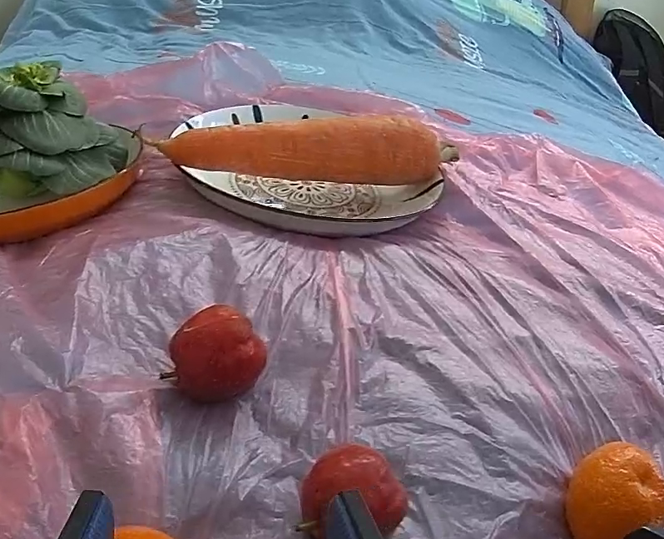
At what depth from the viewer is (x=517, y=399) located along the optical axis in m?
0.20

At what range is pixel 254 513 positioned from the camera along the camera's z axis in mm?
145

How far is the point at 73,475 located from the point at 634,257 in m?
0.38

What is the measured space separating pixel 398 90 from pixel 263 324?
48.0cm

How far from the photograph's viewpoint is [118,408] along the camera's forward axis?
0.16m

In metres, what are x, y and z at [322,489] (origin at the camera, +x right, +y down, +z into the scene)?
(-0.001, 0.063, 0.139)

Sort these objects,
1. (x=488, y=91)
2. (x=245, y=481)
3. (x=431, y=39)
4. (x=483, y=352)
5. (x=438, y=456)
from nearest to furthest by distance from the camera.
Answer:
(x=245, y=481) < (x=438, y=456) < (x=483, y=352) < (x=488, y=91) < (x=431, y=39)

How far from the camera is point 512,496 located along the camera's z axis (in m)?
0.17

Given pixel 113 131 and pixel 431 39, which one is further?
pixel 431 39

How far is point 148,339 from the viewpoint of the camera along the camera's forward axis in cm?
19.5

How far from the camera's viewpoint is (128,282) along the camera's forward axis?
0.714 ft

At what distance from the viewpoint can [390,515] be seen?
0.14 m

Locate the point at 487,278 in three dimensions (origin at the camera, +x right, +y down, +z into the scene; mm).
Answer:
(86, 2, 274)

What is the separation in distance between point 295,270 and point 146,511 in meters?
0.14

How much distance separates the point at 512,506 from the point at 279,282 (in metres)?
0.14

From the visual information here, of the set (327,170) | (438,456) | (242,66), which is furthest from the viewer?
(242,66)

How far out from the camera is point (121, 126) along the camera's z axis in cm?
37.8

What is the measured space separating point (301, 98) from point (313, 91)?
0.054 feet

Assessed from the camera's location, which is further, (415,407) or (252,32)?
(252,32)

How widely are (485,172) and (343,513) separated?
0.37 m

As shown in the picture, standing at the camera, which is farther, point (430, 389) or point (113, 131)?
point (113, 131)

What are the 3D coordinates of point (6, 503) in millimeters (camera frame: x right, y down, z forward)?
(-95, 67, 117)

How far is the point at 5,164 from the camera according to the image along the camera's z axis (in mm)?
251
